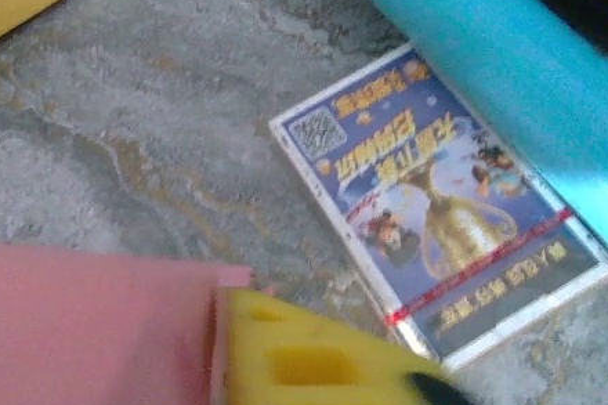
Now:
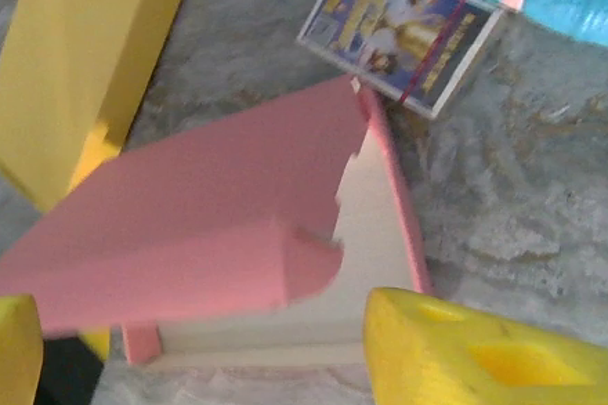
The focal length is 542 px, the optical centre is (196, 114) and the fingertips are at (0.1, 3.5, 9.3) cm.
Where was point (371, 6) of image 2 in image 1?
[410, 143]
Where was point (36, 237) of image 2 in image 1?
out of view
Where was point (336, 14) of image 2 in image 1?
[350, 123]
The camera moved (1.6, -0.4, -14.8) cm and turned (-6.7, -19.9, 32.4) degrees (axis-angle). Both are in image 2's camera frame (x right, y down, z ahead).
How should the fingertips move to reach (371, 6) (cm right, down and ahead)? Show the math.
Same point in image 1: (410, 143)
Lens distortion: small
Without the rotation = (410, 143) rotated by (6.7, 19.9, -32.4) degrees = (625, -129)
Parallax in x = 625 - 371 = 254 px
Pixels from centre = 625 - 196 = 429 px
Depth = (focal length · move right - pixels from centre · move ahead) / parallax = (542 · 1.6 - 429 · (-14.8)) / 254 = (867.2 - (-6349.2)) / 254 = 7216.4 / 254 = 28.4 cm
Right of the camera = (x - centre x) · depth / focal length = (371 - 196) · 28.4 / 542 = 9.2 cm
Down from the camera = (y - centre y) · depth / focal length = (6 - 114) · 28.4 / 542 = -5.7 cm
From the fingertips = (right, down, depth) - fingertips = (9.2, -5.7, 28.4) - (0.1, 3.5, 9.3) = (9.1, -9.2, 19.1) cm
Between the fingers? no
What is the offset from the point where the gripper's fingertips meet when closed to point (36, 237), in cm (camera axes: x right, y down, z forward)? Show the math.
Same point in image 1: out of view, so can't triangulate
Depth by eye ≈ 28.8 cm
Right of the camera = (x - centre x) · depth / focal length = (36 - 196) · 28.8 / 542 = -8.5 cm
Down from the camera = (y - centre y) · depth / focal length = (237 - 114) · 28.8 / 542 = 6.5 cm
From the fingertips = (right, down, depth) - fingertips = (-8.5, 6.5, 28.8) - (0.1, 3.5, 9.3) = (-8.6, 3.0, 19.5) cm
Between the fingers? no
